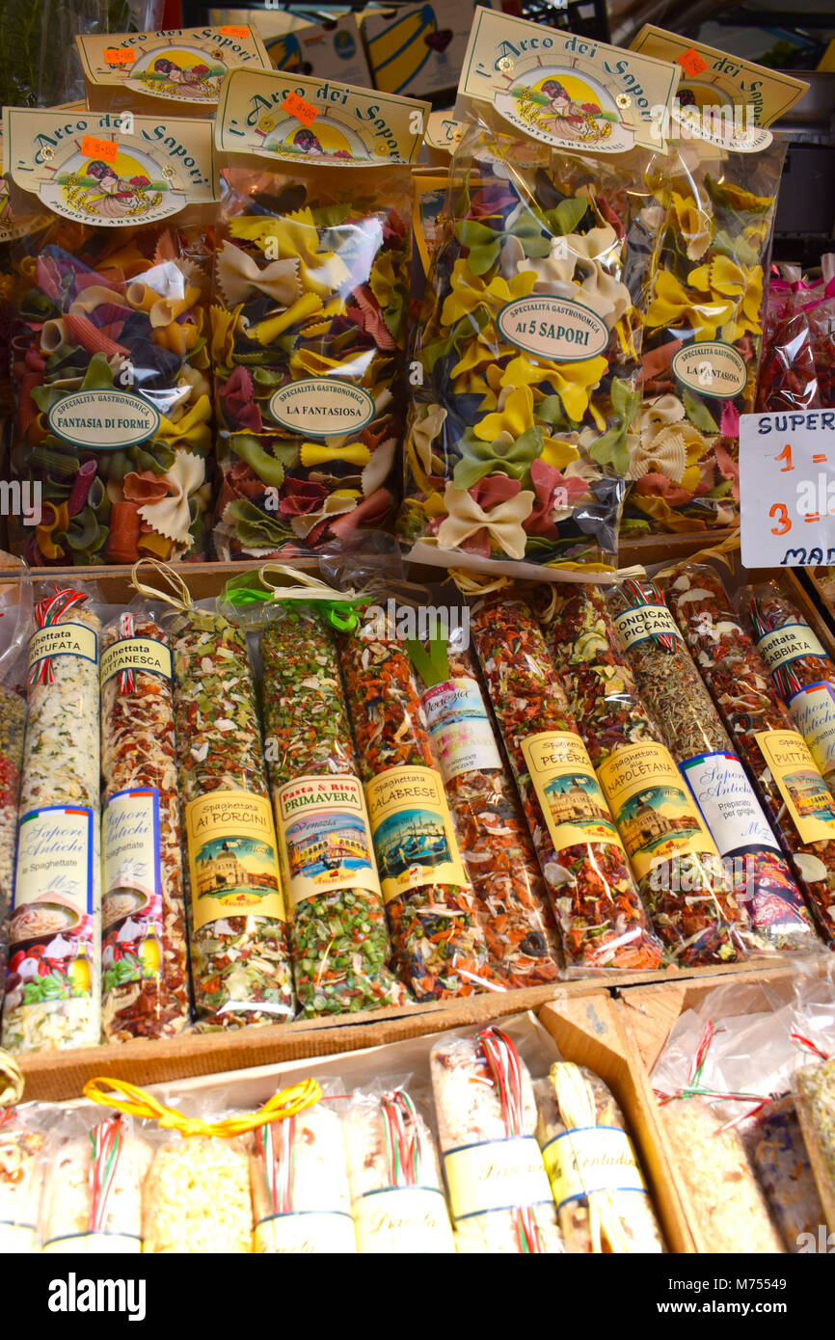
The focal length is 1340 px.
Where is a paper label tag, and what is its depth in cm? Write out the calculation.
Pixel: (652, 807)
Edge pixels: (621, 748), (679, 858)
Size in the image = sqrt((679 - 621)^2 + (858 - 748)^2) = 124 px
Actual size ≈ 6.3 cm
Distance = focal length * actual size / size in the image = 1340 * 6.3 / 124 = 68.1 cm
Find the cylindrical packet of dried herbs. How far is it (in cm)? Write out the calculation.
Pixel: (227, 828)
Edge pixels: (202, 611), (247, 1021)
Size in the image = sqrt((247 - 202)^2 + (1021 - 611)^2) = 412 px
Actual size ≈ 20.0 cm
Distance = focal length * actual size / size in the image = 1340 * 20.0 / 412 = 65.0 cm
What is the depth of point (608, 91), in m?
0.762
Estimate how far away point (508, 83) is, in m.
0.750
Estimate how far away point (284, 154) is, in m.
0.765
